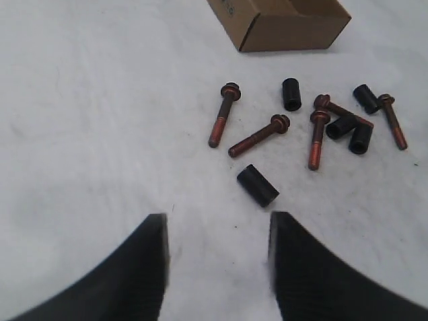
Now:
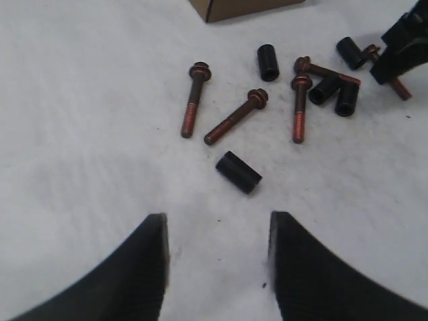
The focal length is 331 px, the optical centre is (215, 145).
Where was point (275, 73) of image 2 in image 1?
[297, 104]
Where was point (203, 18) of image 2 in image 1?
[237, 47]
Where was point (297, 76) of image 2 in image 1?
[316, 110]
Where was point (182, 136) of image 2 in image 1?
[209, 145]
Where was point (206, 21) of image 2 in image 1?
[239, 51]
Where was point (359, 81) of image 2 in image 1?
[373, 125]
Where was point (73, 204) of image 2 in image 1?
[104, 188]
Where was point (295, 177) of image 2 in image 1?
[309, 200]
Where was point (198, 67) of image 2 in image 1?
[229, 87]
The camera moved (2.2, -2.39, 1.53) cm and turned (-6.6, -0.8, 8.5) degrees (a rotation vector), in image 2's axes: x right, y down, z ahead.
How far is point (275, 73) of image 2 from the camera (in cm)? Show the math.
Same point in image 1: (297, 104)
Lens distortion: small
Corrected for the turn = (297, 104) rotated by (6.6, 0.8, -8.5) degrees = (294, 52)
Parallax in y = 52 - 73 = -21 px
Pixels from centre = 52 - 145 = -93 px
Depth = (focal length * move down - pixels from centre * move ahead) / parallax = (331 * (-2.39) - (-93) * 1.53) / (-21) = (-791.09 - (-142.29)) / (-21) = -648.8 / (-21) = 30.9 cm
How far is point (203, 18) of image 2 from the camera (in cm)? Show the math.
Same point in image 1: (237, 47)
Lens distortion: small
Corrected for the turn = (237, 47) rotated by (6.6, 0.8, -8.5) degrees = (224, 1)
Parallax in x = 224 - 203 = 21 px
Pixels from centre = 224 - 215 = 9 px
Depth = (focal length * move right - pixels from centre * move ahead) / parallax = (331 * 2.2 - 9 * 1.53) / 21 = (728.2 - 13.77) / 21 = 714.43 / 21 = 34.0 cm
